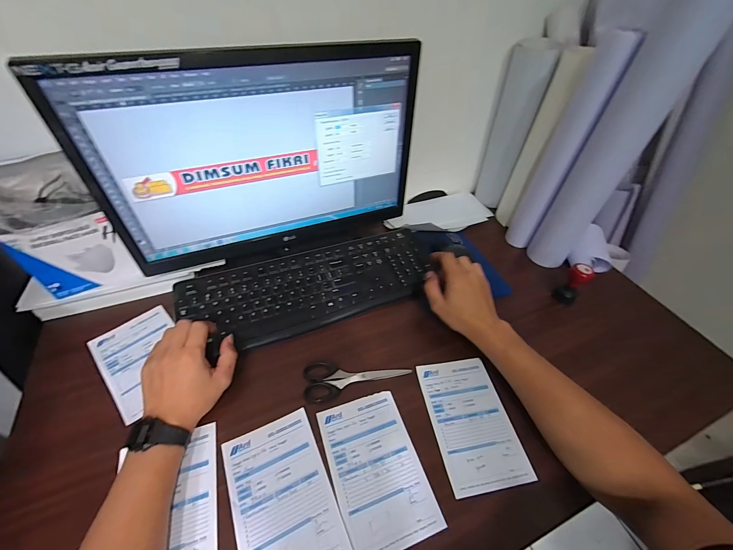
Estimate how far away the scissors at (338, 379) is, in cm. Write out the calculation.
Opposite edges: (303, 372), (411, 372)
True span across the view ≈ 15.7 cm
Span in pixels = 411 - 303 = 108 px
Focal length ≈ 310 px
Depth = focal length * true span / span in pixels = 310 * 15.7 / 108 = 45.1 cm
